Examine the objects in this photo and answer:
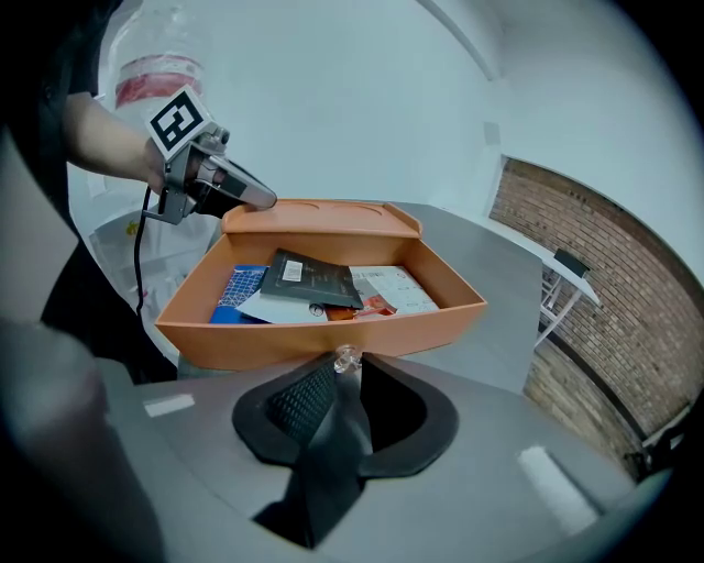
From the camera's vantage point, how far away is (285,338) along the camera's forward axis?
0.10 metres

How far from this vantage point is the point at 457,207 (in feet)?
3.96

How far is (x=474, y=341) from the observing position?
0.500 ft

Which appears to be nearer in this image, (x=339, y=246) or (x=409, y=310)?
(x=409, y=310)

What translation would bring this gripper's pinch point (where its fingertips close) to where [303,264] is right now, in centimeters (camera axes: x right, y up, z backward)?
(-4.5, 6.5, -6.1)

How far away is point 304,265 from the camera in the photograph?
0.17 meters

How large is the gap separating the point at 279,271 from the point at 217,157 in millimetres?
164

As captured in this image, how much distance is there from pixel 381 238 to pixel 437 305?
0.334 feet

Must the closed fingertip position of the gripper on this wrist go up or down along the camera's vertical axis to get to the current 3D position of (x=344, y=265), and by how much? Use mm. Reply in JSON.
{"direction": "up", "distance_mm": 66}

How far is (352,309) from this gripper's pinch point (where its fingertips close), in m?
0.04

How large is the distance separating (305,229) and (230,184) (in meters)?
0.11

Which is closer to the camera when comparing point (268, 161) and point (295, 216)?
point (295, 216)

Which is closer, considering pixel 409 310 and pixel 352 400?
pixel 352 400

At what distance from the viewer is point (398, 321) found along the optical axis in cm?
11.1

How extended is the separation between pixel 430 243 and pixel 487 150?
5.002ft

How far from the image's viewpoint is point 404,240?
0.21 m

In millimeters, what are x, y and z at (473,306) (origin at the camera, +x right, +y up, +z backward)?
(104, -26, -124)

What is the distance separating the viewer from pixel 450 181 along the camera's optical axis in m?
1.01

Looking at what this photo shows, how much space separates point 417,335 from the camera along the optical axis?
0.407ft

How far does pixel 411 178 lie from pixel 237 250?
38.50 inches

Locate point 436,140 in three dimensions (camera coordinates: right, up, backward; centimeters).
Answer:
(49.7, 81.4, -76.6)

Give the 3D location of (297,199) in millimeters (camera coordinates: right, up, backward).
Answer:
(-96, 131, -263)

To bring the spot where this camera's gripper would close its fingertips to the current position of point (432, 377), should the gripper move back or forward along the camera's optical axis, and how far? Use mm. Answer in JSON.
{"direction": "back", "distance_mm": 37}

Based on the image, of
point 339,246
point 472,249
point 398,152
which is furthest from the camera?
point 398,152

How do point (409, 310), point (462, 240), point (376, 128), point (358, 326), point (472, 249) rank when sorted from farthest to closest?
1. point (376, 128)
2. point (462, 240)
3. point (472, 249)
4. point (409, 310)
5. point (358, 326)

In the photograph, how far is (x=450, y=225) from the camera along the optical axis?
59.0 centimetres

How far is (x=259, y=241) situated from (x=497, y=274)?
449 millimetres
